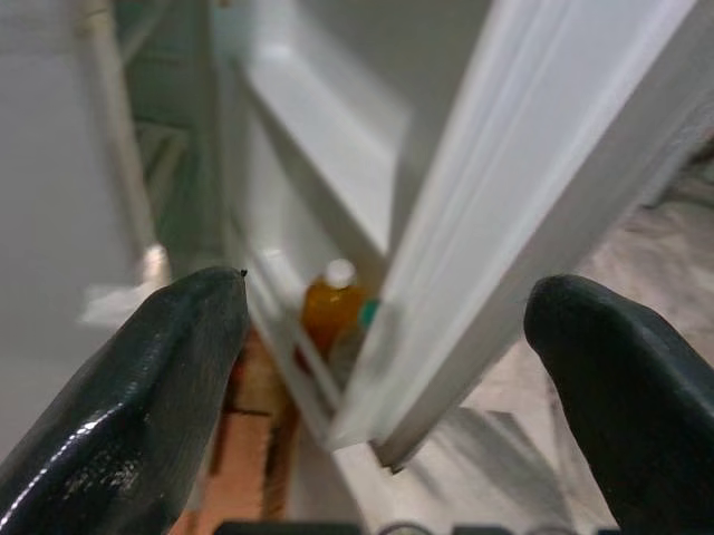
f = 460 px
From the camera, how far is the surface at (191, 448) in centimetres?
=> That's 7.5 cm.
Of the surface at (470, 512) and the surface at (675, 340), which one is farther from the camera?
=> The surface at (470, 512) is the more distant one.
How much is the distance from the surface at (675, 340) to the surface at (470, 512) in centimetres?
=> About 87.4 cm.
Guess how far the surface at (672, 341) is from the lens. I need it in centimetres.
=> Depth: 6.9 cm.
